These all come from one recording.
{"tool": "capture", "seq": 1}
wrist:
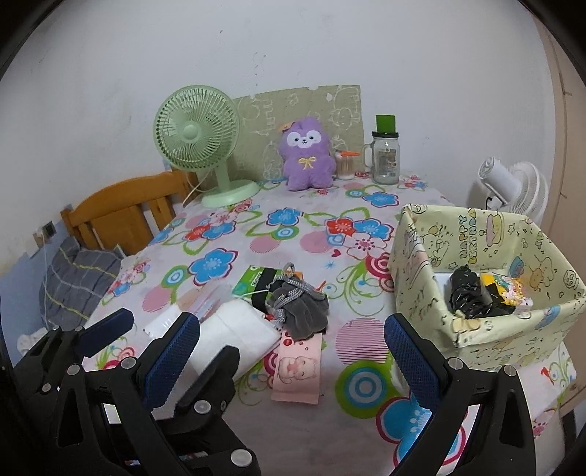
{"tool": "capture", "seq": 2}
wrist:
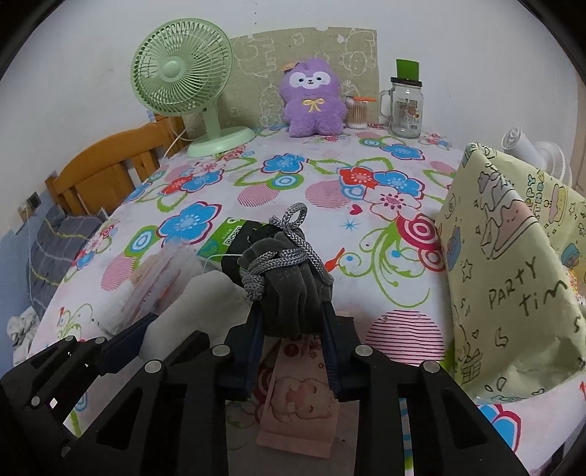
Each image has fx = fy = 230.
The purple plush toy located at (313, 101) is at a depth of 39.9 centimetres.
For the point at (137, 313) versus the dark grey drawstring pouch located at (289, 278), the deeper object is the point at (137, 313).
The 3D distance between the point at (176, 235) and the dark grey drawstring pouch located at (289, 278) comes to 18.9 centimetres.
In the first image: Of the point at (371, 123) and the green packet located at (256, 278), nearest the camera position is the green packet located at (256, 278).
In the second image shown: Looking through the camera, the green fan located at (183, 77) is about 28.4 centimetres away.
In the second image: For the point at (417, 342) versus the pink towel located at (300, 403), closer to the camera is the pink towel located at (300, 403).
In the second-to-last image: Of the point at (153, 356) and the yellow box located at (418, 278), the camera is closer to the point at (153, 356).
